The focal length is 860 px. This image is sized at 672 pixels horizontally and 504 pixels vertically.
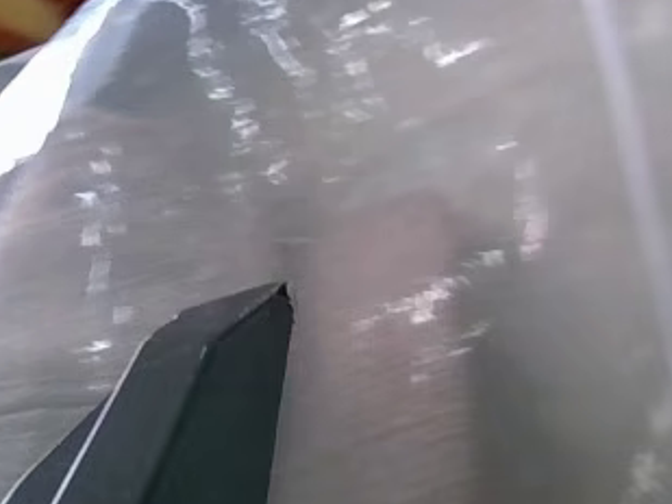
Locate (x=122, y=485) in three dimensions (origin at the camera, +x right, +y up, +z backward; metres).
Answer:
(-0.016, -0.017, -0.066)

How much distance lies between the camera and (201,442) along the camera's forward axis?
73 millimetres

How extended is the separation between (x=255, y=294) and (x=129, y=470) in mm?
35

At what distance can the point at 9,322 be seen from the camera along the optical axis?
0.12 metres

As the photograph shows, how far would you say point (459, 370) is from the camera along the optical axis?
0.398 ft

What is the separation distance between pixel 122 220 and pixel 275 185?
0.87 inches

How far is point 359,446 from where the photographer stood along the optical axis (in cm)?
11.0

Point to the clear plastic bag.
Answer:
[436,294]

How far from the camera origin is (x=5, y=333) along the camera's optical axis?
117 mm

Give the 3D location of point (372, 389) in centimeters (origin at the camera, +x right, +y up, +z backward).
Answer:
(0.5, -1.8, -11.0)

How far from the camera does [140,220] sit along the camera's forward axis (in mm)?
126

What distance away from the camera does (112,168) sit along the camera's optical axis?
5.22 inches

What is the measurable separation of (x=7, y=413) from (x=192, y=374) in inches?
1.95

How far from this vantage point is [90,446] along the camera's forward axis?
71mm
